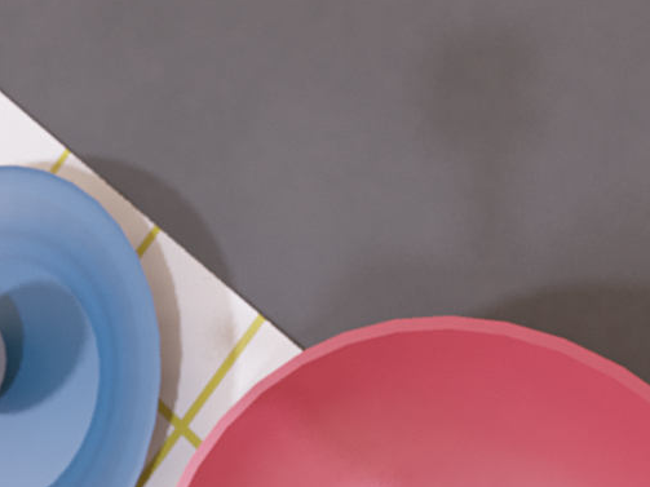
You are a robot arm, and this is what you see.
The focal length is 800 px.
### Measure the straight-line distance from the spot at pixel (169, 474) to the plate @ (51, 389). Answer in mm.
About 52 millimetres apart.

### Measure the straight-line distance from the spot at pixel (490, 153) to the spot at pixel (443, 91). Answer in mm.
About 26 millimetres apart.

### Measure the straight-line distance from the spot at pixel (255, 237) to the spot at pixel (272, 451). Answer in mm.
About 73 millimetres apart.

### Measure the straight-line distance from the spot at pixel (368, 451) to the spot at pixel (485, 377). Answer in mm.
About 42 millimetres apart.

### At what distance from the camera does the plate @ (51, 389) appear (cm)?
Around 27.4 centimetres.

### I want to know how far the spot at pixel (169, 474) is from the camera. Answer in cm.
25.7 centimetres or so.

